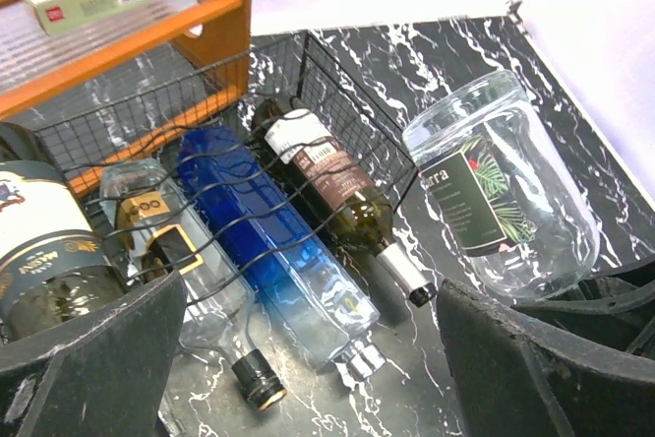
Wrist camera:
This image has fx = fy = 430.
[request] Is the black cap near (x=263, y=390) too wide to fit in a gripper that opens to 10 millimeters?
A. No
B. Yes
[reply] B
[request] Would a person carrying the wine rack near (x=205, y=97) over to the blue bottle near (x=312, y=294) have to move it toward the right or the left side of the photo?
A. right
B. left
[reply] A
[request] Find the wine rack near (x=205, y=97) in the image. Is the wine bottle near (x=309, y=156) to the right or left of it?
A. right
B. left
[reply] A
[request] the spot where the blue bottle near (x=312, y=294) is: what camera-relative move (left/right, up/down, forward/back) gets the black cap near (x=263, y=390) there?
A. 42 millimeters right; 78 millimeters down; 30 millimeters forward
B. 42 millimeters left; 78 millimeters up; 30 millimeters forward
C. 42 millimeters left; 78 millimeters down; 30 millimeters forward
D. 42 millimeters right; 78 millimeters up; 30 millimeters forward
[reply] D
